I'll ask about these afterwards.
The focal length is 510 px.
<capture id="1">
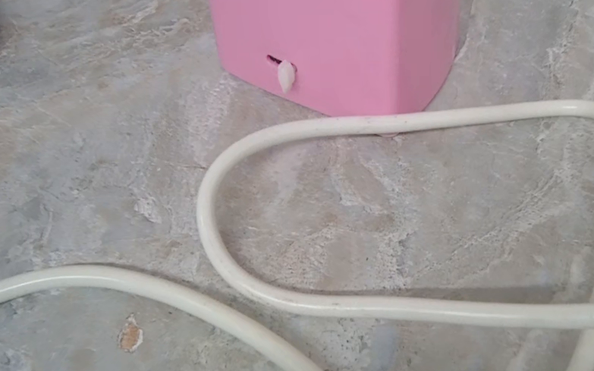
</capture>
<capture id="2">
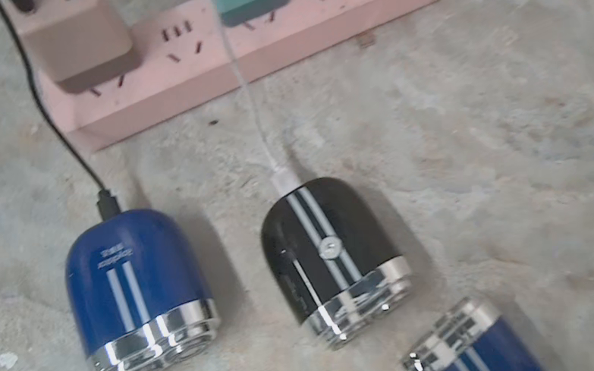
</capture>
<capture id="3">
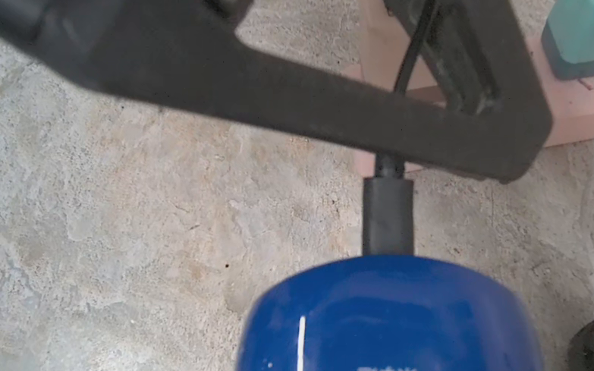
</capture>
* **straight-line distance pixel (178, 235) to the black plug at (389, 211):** 16 cm
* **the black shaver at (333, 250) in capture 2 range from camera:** 23 cm
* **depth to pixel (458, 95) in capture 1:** 26 cm
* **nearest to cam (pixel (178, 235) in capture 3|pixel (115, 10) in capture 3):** pixel (115, 10) in capture 3
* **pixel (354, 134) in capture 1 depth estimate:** 25 cm
